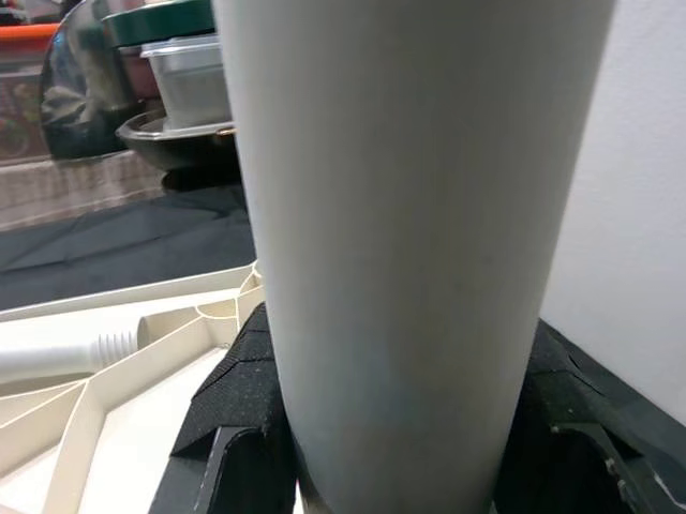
which of the point at [523, 401] and the point at [93, 493] does the camera see from farther away Answer: The point at [93, 493]
Find the depth of the point at [634, 391]. (Unit: mm) A rough figure will do. Answer: 296mm
Order the point at [92, 490] and the point at [88, 353] by distance to the camera: which is closest? Answer: The point at [92, 490]
I'm wondering how far the point at [93, 493] is from the point at [88, 353]. (Unit: mm) A rough figure will do. Answer: 101mm
Depth of the point at [18, 111] from the viewer in mm? A rough figure will do. Answer: 939mm
